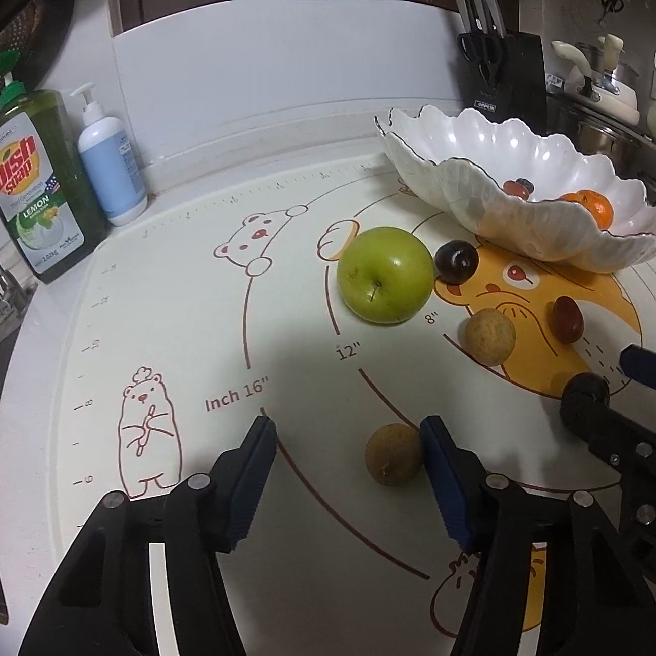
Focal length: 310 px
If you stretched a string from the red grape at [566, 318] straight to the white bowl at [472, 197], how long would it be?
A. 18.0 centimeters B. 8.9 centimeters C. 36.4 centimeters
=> B.
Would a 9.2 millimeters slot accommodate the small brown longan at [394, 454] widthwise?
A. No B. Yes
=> A.
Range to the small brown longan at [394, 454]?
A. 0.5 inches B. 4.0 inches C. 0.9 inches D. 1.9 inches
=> B.
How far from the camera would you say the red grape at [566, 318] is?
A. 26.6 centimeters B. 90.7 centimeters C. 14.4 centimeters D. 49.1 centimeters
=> C.
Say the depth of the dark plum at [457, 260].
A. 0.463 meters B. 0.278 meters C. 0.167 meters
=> C.
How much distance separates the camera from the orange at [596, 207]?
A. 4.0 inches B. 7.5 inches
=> B.
